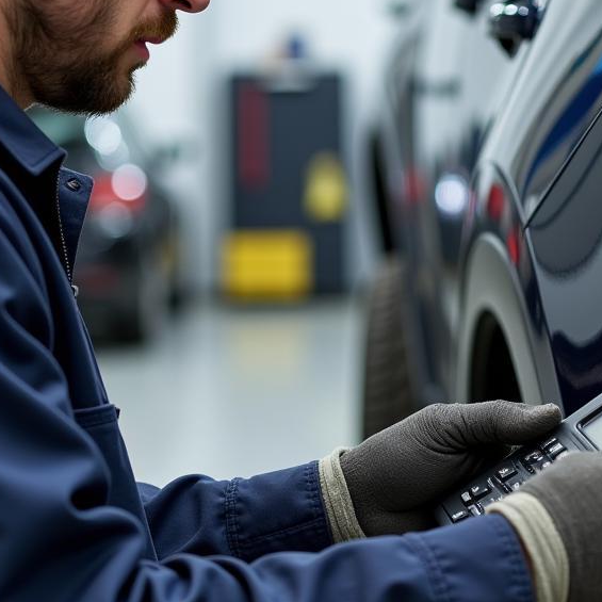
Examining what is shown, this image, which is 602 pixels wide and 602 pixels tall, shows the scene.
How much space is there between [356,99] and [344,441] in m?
5.80

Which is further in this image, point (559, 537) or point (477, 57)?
point (477, 57)

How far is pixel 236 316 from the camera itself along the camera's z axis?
28.7 ft

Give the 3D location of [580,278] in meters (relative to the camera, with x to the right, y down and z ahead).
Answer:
(0.24, -0.02, 1.18)

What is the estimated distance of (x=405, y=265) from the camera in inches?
100

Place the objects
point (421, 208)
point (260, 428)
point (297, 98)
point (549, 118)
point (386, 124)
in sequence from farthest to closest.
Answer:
point (297, 98) > point (260, 428) > point (386, 124) > point (421, 208) > point (549, 118)

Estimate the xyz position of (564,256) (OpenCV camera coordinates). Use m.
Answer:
(0.23, -0.04, 1.22)

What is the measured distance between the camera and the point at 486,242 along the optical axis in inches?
59.1

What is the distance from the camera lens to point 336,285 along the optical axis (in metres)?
9.74

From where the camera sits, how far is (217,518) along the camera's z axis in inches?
51.9

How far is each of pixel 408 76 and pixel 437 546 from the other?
5.74 feet

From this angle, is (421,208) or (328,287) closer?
(421,208)

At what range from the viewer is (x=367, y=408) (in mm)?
2795

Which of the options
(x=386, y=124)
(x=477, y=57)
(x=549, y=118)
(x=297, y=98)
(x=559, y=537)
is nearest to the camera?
(x=559, y=537)

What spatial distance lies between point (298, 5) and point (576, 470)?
9566mm

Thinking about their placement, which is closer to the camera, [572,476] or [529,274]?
[572,476]

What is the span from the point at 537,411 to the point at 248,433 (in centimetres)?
382

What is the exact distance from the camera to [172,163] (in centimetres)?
803

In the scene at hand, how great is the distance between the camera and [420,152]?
2.33 metres

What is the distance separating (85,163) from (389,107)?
388 cm

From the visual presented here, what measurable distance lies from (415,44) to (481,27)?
71 cm

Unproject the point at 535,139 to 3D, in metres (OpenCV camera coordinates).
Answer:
(0.22, -0.15, 1.33)

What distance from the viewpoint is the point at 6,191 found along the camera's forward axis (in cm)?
96
